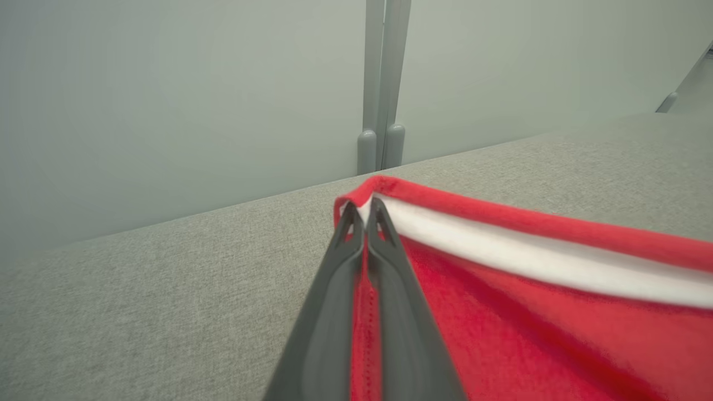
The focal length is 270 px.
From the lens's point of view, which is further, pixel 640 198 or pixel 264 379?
pixel 640 198

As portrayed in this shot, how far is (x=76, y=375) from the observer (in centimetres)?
12.4

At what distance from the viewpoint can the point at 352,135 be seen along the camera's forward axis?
20.91 inches

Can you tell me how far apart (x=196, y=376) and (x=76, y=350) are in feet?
0.232

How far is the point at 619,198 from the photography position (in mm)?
232

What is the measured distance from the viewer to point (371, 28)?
1.359 ft

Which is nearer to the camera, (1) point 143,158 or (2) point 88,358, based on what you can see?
(2) point 88,358

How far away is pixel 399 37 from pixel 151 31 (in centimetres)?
35.1

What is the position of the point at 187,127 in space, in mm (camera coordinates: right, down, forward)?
(-259, -100, 413)

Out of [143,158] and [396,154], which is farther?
[396,154]

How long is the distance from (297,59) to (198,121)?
179mm

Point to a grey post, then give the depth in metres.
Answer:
(381, 83), 0.489 metres

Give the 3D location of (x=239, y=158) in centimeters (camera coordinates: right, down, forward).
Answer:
(-20.5, -6.0, 47.8)

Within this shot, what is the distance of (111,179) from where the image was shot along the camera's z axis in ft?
1.379

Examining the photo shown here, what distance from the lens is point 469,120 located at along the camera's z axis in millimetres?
618

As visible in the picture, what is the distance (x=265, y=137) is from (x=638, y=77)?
976mm

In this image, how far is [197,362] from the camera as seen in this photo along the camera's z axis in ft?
0.430

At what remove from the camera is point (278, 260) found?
0.180m

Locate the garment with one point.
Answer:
[501,290]
